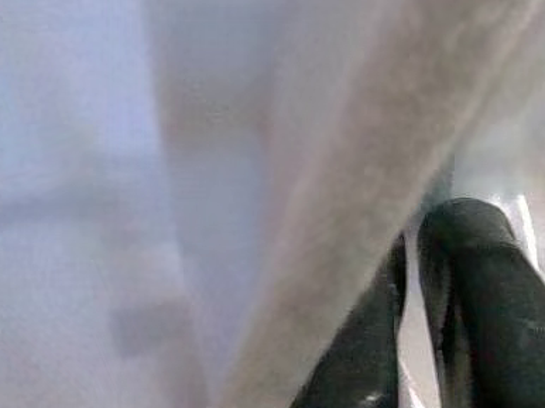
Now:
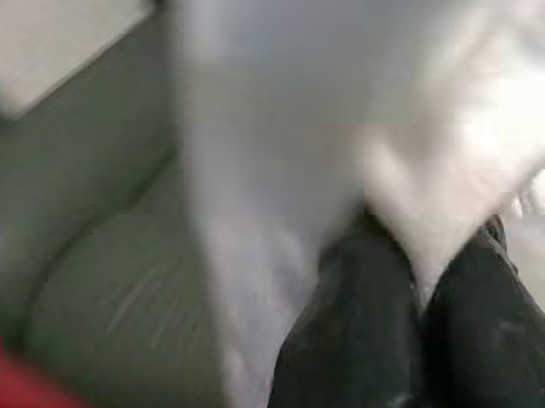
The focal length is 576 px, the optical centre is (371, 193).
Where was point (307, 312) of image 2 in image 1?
on the gripper
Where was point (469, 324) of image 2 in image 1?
on the gripper
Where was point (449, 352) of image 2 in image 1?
on the gripper
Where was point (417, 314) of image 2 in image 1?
on the gripper
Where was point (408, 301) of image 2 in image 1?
on the gripper
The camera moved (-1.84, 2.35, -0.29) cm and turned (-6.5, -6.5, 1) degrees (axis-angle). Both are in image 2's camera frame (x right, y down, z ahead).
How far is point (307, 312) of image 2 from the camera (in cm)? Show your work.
Match in image 1: it moves with the camera, so can't triangulate
Depth: about 6.5 cm
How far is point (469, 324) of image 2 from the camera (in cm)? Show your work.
Match in image 1: it moves with the camera, so can't triangulate
Depth: about 6.2 cm
